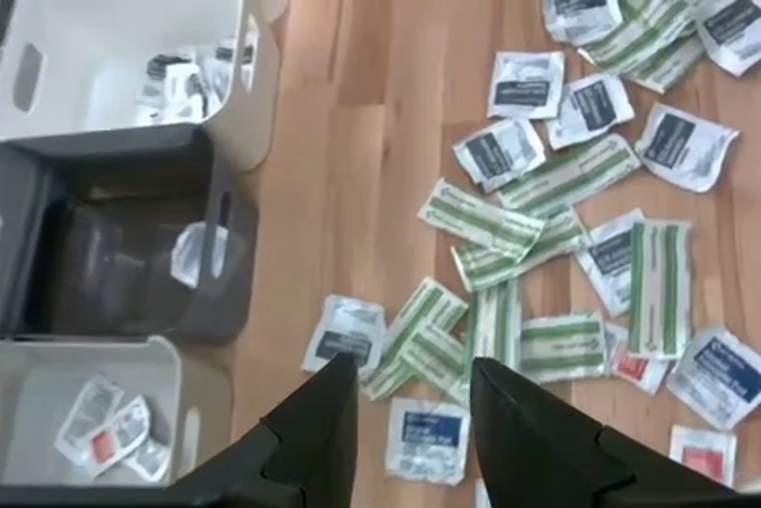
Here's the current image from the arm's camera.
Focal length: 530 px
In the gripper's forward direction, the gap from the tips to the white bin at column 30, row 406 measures 0.25 meters.
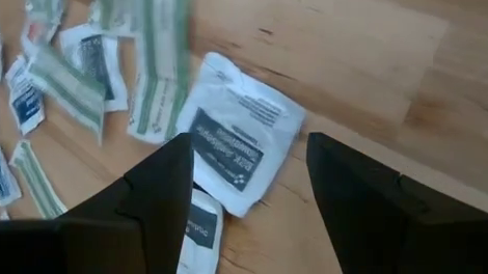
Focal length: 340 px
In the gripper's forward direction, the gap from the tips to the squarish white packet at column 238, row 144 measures 0.03 meters.
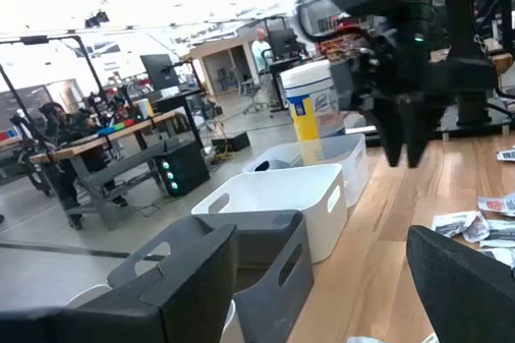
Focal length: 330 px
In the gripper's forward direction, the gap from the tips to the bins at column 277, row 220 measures 0.26 meters.
